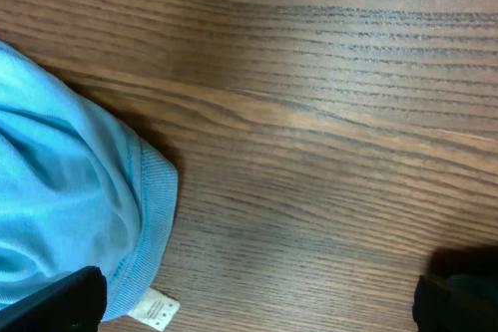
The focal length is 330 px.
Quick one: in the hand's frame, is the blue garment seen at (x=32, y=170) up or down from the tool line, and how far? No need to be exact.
3mm up.
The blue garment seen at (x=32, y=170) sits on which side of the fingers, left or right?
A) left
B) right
A
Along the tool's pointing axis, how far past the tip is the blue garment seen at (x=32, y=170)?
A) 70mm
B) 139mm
A
